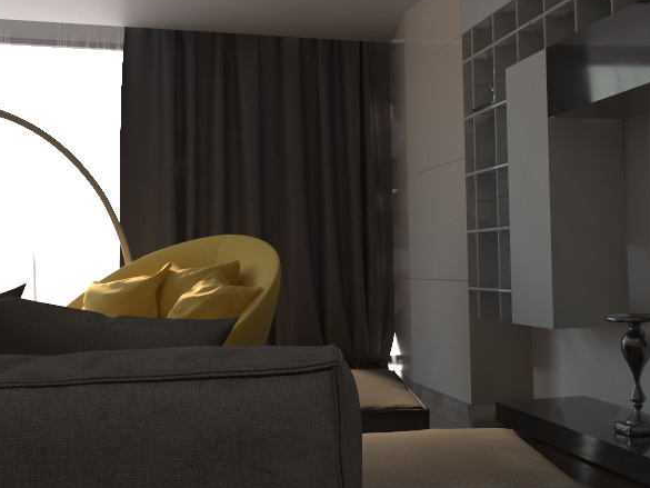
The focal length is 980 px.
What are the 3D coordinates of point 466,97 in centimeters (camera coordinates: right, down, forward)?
(80, -83, 550)

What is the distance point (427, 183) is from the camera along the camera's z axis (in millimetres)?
6196

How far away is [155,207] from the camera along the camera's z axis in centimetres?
716

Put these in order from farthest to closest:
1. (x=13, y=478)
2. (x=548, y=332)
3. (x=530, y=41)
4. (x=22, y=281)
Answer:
(x=22, y=281) → (x=548, y=332) → (x=530, y=41) → (x=13, y=478)

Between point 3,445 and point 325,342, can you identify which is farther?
point 325,342

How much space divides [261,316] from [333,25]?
8.94 feet

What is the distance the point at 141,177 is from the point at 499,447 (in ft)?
17.6

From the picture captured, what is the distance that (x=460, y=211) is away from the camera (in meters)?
5.58

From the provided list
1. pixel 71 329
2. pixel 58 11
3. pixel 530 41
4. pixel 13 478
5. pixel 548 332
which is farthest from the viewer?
pixel 58 11

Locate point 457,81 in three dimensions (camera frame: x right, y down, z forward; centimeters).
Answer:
(76, -94, 559)

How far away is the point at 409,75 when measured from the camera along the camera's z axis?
257 inches

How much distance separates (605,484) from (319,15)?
4145mm

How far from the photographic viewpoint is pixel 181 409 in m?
1.47

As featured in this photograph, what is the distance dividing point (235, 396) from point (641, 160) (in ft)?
10.7

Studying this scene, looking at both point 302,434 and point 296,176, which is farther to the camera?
point 296,176

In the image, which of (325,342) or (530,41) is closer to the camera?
(530,41)

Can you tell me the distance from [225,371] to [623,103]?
9.72ft

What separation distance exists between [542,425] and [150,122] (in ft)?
13.2

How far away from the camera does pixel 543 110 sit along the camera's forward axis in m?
4.42

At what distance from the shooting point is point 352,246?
757cm

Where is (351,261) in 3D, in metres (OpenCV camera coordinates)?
(0.21, 0.14, 7.60)

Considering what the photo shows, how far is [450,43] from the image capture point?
5.69 metres

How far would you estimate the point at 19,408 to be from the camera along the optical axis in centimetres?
147
